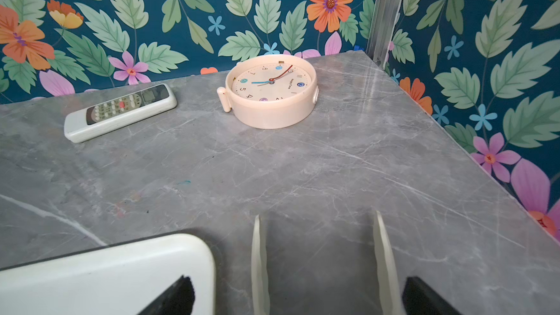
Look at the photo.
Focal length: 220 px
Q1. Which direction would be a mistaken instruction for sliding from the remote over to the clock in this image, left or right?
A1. Left

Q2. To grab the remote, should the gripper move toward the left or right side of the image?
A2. Left

